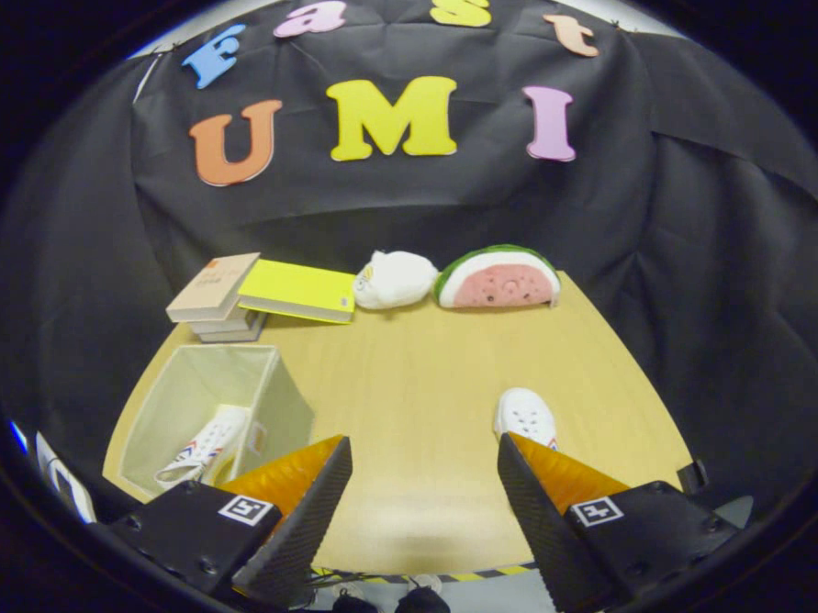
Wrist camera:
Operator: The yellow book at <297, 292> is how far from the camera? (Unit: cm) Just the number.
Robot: 60.3
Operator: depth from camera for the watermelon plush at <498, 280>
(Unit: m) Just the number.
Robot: 0.628
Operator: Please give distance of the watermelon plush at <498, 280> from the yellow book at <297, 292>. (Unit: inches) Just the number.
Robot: 17.4
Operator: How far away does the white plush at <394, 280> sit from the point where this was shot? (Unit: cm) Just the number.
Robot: 63.1
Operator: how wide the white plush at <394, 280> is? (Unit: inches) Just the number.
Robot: 7.2
